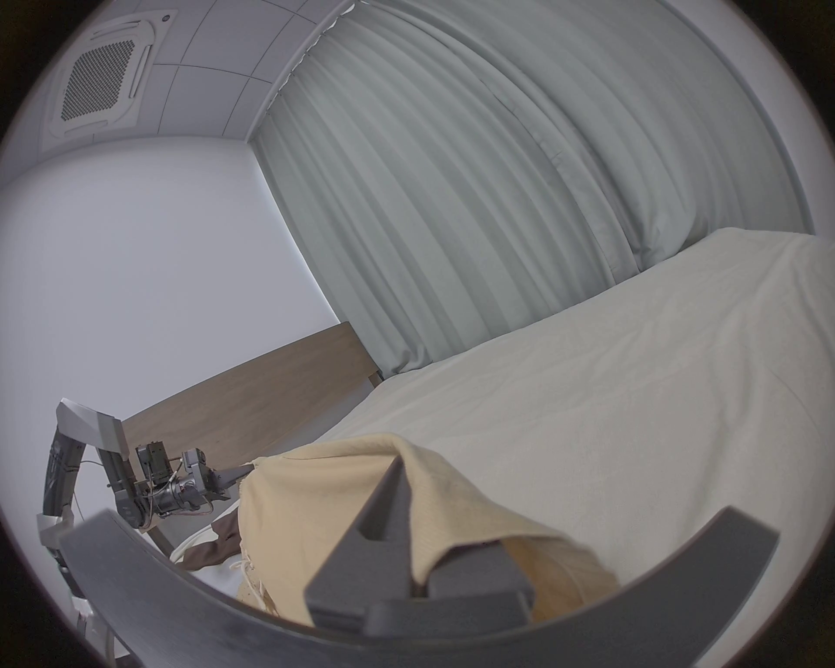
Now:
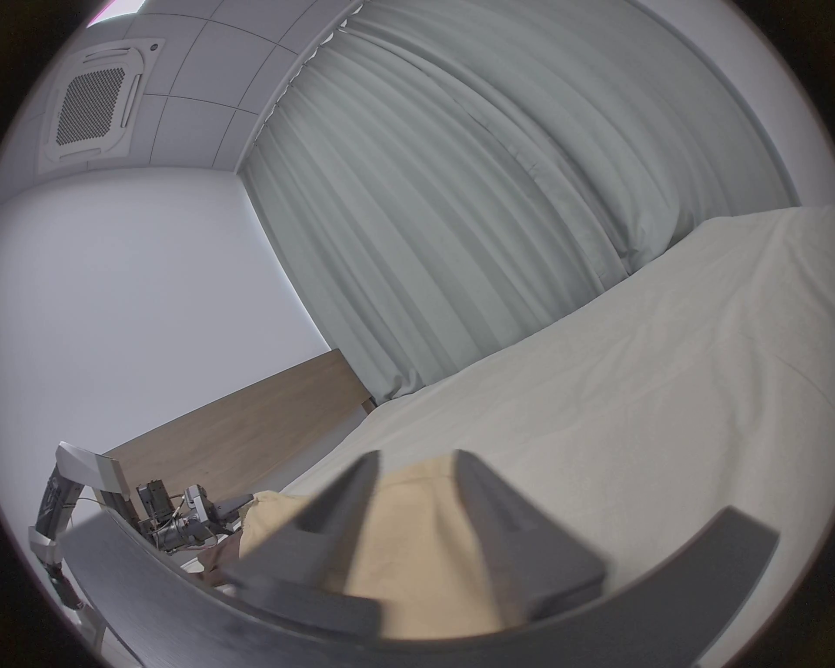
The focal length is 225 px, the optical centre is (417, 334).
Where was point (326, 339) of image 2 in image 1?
[336, 311]
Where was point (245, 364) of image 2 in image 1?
[256, 335]
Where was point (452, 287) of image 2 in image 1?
[466, 268]
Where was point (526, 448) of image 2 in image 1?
[537, 424]
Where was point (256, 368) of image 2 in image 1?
[267, 339]
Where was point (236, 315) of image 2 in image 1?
[247, 286]
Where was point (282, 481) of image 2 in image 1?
[286, 448]
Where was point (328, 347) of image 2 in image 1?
[337, 320]
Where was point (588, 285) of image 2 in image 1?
[599, 278]
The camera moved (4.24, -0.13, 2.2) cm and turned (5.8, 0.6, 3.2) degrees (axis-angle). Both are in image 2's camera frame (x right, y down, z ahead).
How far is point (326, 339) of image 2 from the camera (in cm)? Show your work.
Match in image 1: (336, 311)
Lens distortion: small
Corrected for the turn = (336, 311) rotated by (-5.8, -0.6, -3.2) degrees = (333, 338)
Shift in x = 333 - 326 = 7 px, too small to triangulate
Depth by eye ≈ 144.9 cm
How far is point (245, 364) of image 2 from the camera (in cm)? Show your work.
Match in image 1: (256, 335)
Lens distortion: too large to triangulate
Depth by eye ≈ 102.7 cm
